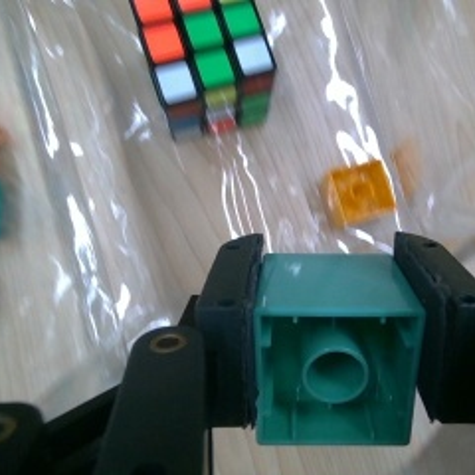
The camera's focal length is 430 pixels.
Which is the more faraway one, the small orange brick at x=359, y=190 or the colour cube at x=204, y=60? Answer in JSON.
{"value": "small orange brick"}
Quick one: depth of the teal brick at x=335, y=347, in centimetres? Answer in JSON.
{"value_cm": 8}
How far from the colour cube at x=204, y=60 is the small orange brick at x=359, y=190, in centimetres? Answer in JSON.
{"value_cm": 11}
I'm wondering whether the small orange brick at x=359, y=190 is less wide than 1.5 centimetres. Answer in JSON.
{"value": false}
